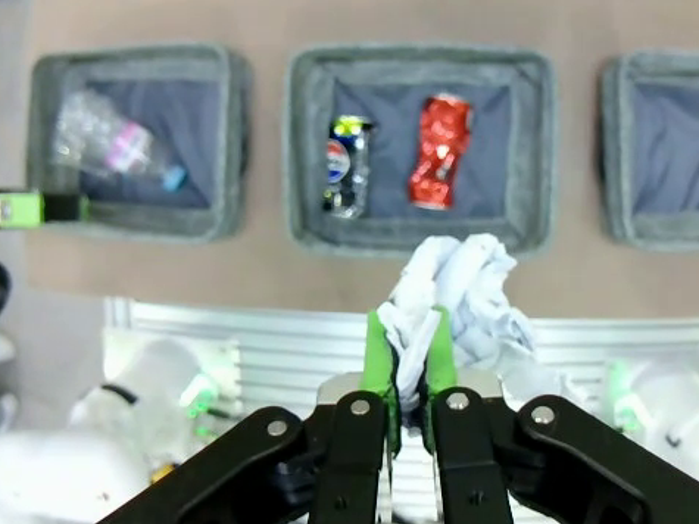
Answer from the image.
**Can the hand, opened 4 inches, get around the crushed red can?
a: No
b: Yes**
b

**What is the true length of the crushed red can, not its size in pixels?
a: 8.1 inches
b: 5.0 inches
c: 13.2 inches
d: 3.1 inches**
b

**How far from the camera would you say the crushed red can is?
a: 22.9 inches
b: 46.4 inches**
a

